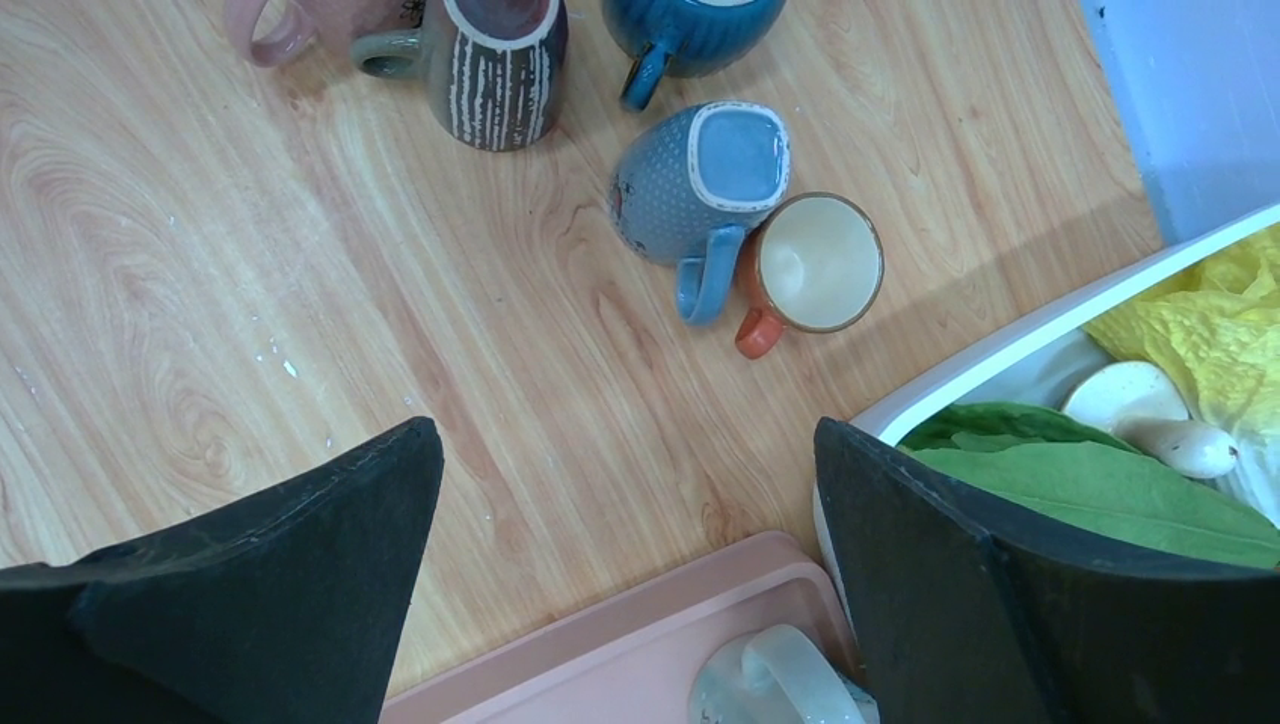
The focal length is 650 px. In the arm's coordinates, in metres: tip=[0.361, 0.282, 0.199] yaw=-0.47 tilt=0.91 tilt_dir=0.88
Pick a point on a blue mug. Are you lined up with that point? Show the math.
Blue mug: pixel (704, 169)
Spot straight below the gripper: (526, 397)
Gap right in the image ≈ 0.059 m
Gap up in the image ≈ 0.091 m
Image right, in the arm's axes = (cos(yaw), sin(yaw)) = (cos(-0.47), sin(-0.47)) = (0.892, -0.453)
Image up, in the arm's axes = (-sin(yaw), cos(yaw)) = (0.453, 0.892)
Move = gap right · image right + gap up · image up = 0.059 · (0.892, -0.453) + 0.091 · (0.453, 0.892) = (0.094, 0.054) m
Target = tip + move = (0.361, 0.282) + (0.094, 0.054) = (0.455, 0.336) m
Distance to move = √(0.094² + 0.054²) = 0.108 m
Lined up (within 0.02 m)? 0.108 ≥ 0.02, so no
